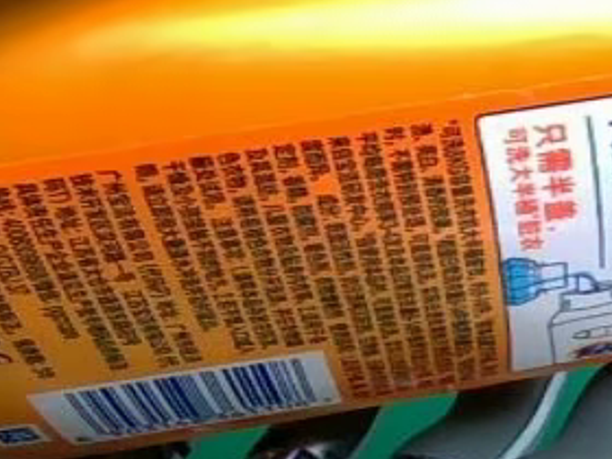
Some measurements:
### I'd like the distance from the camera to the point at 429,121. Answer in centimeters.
about 9.7 centimeters

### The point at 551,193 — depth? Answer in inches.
about 4.0 inches

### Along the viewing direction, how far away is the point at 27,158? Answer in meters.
about 0.099 meters

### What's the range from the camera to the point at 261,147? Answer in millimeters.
about 98 millimeters

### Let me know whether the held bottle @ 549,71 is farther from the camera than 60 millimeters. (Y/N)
Y

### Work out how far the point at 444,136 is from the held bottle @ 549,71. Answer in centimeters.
about 1.2 centimeters

